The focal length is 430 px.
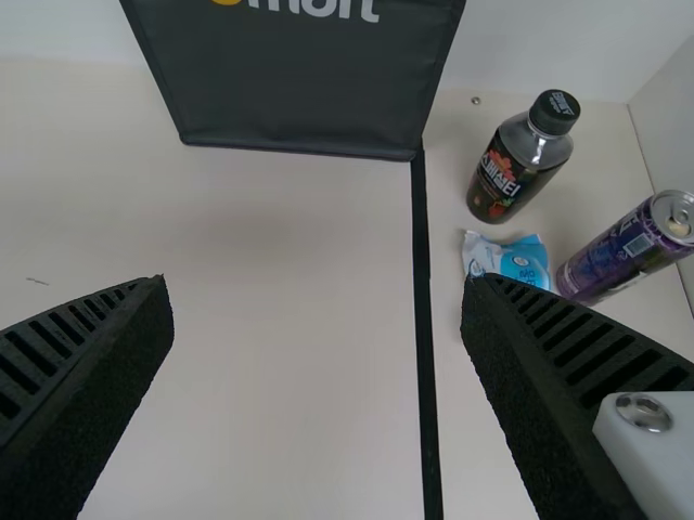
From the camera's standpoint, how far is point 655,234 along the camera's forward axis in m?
0.35

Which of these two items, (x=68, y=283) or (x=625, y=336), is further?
(x=68, y=283)

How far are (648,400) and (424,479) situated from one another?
375 millimetres

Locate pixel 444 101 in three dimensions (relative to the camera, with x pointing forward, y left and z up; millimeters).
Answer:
(590, -134, 220)

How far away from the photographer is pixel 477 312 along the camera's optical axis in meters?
0.10

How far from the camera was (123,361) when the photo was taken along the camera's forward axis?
8.9 centimetres

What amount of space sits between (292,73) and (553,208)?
0.35 m

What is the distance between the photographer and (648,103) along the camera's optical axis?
1.881ft

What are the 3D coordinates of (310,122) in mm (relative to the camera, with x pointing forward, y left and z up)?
(492, 43, 158)

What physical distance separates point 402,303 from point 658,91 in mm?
455

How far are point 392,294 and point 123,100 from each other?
0.43 metres

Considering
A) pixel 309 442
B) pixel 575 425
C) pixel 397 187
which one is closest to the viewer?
pixel 575 425

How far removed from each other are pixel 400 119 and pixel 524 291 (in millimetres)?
416

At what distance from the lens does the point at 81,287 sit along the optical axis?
1.455 feet

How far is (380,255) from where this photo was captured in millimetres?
482

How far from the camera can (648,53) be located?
542 millimetres

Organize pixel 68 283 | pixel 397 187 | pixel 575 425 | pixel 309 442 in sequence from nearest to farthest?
pixel 575 425
pixel 309 442
pixel 68 283
pixel 397 187

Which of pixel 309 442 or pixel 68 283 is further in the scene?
pixel 68 283

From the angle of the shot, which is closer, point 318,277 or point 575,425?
point 575,425

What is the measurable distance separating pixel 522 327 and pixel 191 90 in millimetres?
462

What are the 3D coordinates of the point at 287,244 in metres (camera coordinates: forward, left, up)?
(0.480, 0.067, 0.017)

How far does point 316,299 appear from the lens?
45.5 cm

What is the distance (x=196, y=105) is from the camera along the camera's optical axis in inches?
18.60
